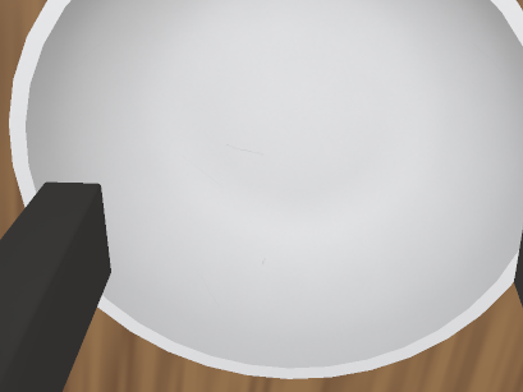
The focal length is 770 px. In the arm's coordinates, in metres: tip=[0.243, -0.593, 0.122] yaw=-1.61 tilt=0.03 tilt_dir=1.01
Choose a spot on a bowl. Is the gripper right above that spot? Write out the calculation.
Bowl: pixel (292, 128)
Where the gripper would land: (322, 105)
Offset right in the image: about -0.006 m
Offset up in the image: about -0.006 m
Image right, in the arm's axes = (cos(yaw), sin(yaw)) = (cos(-1.61), sin(-1.61)) = (-0.039, -0.999)
Image up, in the arm's axes = (-sin(yaw), cos(yaw)) = (0.999, -0.039)
Move = offset right * image right + offset up * image up = -0.006 * (-0.039, -0.999) + (-0.006) * (0.999, -0.039) = (-0.006, 0.006) m
Target = tip + move = (0.243, -0.593) + (-0.006, 0.006) = (0.237, -0.587) m
Length of the move = sqrt((-0.006)^2 + 0.006^2) = 0.008 m
Lined up (within 0.02 m)? 0.008 < 0.02, so yes
